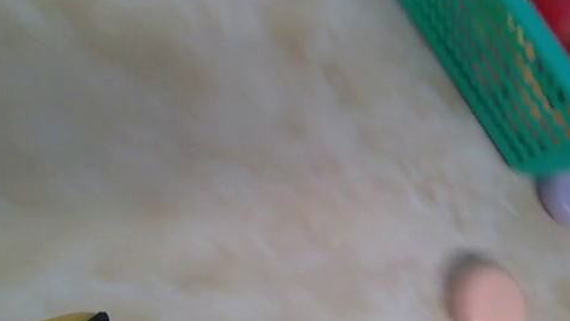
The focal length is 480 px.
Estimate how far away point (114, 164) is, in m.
0.25
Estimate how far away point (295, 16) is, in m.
0.33
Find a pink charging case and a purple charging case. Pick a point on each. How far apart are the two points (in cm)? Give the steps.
Pink charging case: at (488, 299), depth ≈ 29.4 cm
Purple charging case: at (569, 198), depth ≈ 34.5 cm
Offset in the image plane ≈ 9.5 cm
Depth offset = 34.5 − 29.4 = 5.1 cm
Total distance = √(offset in the image plane² + depth offset²) = √(9.5² + 5.1²) = 10.8 cm
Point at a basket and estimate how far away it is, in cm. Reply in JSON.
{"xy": [488, 67], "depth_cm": 31.8}
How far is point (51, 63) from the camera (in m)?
0.26
